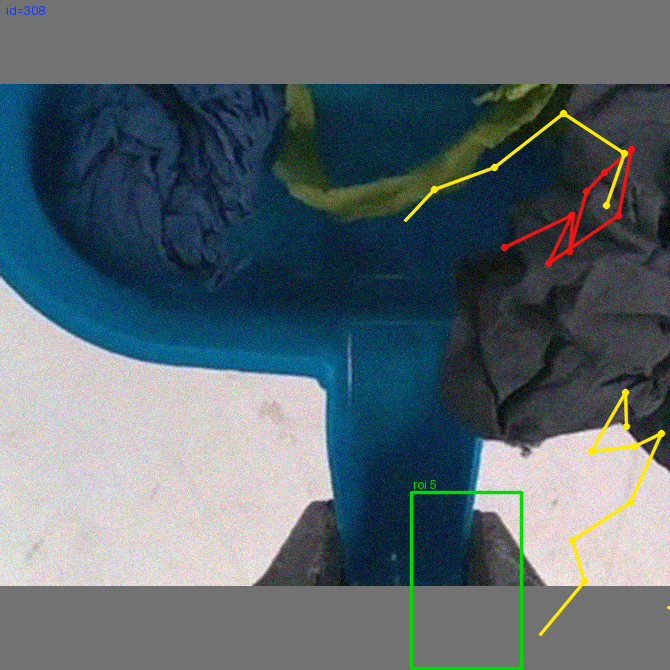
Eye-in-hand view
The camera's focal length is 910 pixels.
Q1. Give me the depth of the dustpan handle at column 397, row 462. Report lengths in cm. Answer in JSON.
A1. {"estimate_cm": 12.4}

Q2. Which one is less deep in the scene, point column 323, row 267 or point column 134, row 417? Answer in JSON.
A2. {"estimate": "point column 323, row 267"}

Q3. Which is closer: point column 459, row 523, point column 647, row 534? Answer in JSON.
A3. {"estimate": "point column 459, row 523"}

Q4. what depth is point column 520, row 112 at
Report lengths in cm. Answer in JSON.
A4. {"estimate_cm": 11.7}

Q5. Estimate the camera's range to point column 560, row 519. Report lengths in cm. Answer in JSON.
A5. {"estimate_cm": 42.4}

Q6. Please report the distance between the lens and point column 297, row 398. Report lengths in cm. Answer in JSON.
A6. {"estimate_cm": 42.4}

